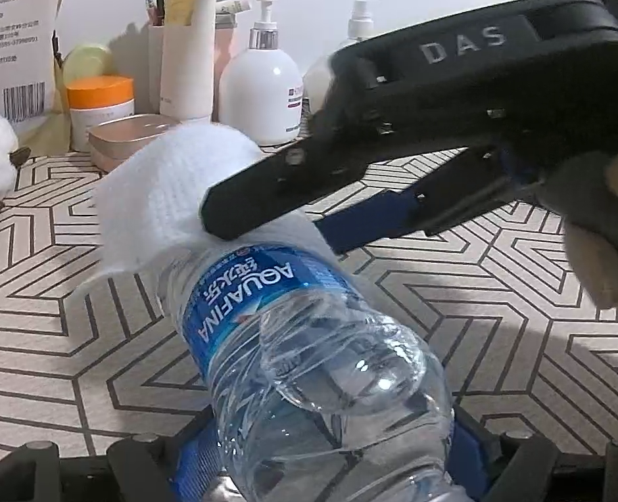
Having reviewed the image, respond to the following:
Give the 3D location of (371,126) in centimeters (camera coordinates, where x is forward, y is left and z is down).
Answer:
(11.4, -1.5, -3.0)

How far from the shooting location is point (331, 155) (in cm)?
12.6

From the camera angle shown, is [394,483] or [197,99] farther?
[197,99]

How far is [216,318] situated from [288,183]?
0.04m

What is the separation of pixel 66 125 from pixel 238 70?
0.16 metres

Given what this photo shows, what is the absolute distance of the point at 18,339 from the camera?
0.19 metres

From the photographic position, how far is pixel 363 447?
10.0 centimetres

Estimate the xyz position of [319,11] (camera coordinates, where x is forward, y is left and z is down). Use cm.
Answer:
(56.7, -1.1, -30.3)

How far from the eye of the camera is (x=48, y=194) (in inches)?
12.89

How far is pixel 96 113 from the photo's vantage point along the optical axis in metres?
0.39

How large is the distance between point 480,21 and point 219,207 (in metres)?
0.09

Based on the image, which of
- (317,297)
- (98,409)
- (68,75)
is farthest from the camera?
(68,75)

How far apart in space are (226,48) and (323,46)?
20.4 centimetres

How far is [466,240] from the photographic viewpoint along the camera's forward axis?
1.007 feet

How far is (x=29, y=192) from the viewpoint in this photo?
33.2 centimetres

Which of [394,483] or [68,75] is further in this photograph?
[68,75]

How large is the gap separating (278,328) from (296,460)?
3.1 cm

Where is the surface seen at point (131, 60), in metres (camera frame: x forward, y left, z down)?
(0.493, 0.196, -0.215)

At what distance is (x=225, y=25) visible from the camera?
1.386 ft

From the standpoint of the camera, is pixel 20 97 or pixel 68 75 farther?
pixel 68 75

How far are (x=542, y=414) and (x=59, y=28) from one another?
558mm

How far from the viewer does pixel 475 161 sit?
0.634 ft

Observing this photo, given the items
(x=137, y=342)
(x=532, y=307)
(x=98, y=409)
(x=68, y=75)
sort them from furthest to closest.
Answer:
(x=68, y=75), (x=532, y=307), (x=137, y=342), (x=98, y=409)
